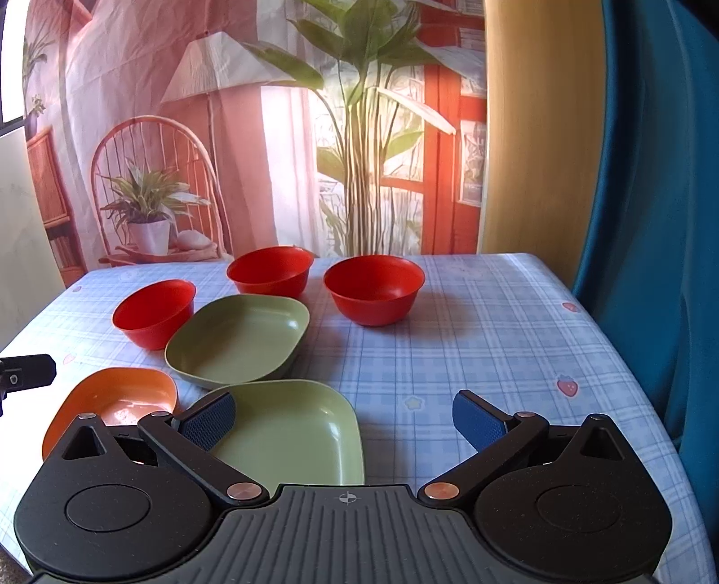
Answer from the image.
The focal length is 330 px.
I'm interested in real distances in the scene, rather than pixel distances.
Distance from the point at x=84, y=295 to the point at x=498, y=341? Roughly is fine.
Roughly 70 centimeters.
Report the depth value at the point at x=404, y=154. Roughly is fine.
Maybe 52 centimeters.
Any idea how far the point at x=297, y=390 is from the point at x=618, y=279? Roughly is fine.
approx 49 centimeters
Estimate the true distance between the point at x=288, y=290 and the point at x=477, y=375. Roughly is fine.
About 24 centimeters apart.
